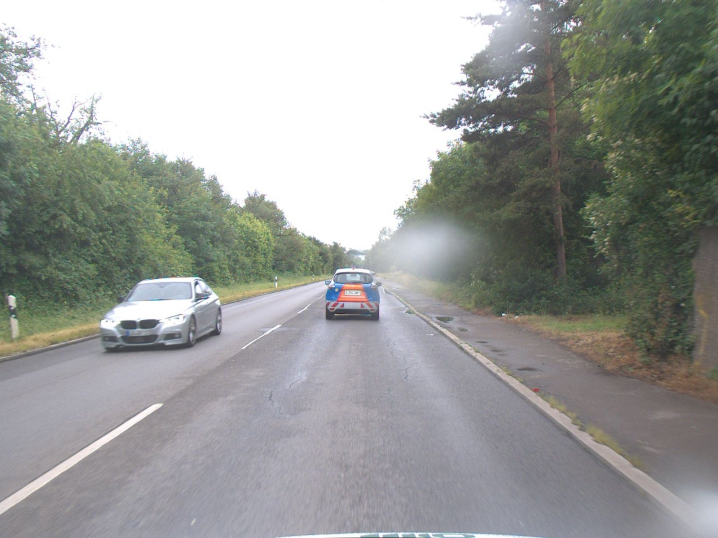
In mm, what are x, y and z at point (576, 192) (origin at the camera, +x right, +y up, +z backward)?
(7170, 2403, -23639)

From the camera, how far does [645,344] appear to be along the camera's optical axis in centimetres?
1020

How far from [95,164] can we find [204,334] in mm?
17035

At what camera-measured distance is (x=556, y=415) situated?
7477 mm

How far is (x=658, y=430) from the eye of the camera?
6.59 meters

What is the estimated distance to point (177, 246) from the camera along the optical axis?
46546 millimetres

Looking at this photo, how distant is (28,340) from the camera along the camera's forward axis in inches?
629

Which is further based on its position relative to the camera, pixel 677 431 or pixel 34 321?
pixel 34 321

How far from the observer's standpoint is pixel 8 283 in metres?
23.7

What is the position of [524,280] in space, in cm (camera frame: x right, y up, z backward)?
(499, -35, -2177)

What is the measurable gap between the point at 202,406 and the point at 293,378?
2235 millimetres

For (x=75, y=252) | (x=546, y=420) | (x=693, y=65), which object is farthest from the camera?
(x=75, y=252)

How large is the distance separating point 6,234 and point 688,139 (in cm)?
2100

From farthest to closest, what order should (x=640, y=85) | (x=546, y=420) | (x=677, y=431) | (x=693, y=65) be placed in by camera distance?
(x=640, y=85), (x=693, y=65), (x=546, y=420), (x=677, y=431)

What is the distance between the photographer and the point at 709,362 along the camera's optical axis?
8.81 metres

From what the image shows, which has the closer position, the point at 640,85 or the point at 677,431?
the point at 677,431

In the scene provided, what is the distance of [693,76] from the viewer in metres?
7.66

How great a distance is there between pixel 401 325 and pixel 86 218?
1265cm

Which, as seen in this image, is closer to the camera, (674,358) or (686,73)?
(686,73)

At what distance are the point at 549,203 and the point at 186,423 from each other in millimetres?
14584

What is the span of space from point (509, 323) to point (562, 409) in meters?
11.7

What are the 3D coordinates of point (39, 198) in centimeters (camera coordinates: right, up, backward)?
(-1010, 213, -2320)

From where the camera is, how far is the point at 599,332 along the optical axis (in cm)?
1477
